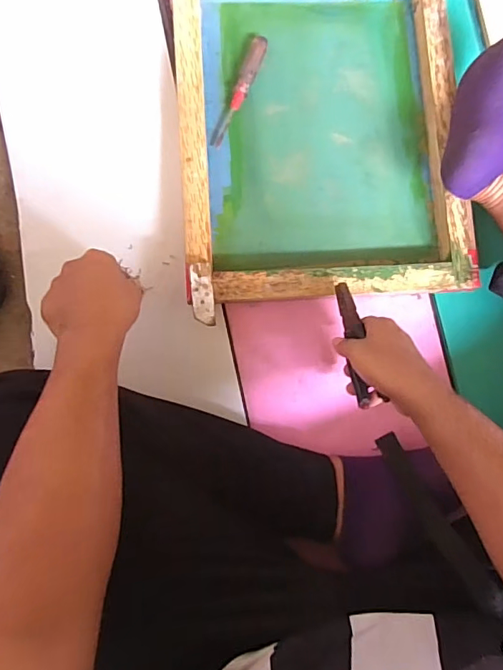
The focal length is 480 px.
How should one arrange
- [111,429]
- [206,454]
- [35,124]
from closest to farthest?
1. [111,429]
2. [206,454]
3. [35,124]

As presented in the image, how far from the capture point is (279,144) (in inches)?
24.79

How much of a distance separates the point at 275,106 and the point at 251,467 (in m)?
0.464

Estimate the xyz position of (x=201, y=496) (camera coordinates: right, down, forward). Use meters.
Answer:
(-0.052, 0.171, 0.535)

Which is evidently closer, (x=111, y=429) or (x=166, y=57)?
(x=111, y=429)

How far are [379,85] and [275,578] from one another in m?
0.625

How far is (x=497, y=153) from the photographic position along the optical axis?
0.554 m

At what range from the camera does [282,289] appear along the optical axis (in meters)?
0.593

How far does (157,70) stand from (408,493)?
2.032 feet

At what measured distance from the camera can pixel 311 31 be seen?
63.2 centimetres

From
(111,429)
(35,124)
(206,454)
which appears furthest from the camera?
(35,124)

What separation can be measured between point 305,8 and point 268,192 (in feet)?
0.901

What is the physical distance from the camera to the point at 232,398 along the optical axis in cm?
61.8

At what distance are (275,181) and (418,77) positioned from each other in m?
0.255

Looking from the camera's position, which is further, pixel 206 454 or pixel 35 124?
pixel 35 124

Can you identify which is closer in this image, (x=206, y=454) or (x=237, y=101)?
(x=206, y=454)

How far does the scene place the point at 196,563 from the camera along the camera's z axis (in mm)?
513

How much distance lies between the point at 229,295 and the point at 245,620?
0.342 meters

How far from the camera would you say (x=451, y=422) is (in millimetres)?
420

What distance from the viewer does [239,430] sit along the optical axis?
1.859 feet

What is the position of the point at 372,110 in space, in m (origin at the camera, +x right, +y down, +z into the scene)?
(0.166, -0.309, 0.631)

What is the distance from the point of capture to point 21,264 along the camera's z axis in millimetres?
616

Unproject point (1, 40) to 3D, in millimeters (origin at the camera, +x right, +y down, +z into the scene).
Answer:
(-326, -387, 616)
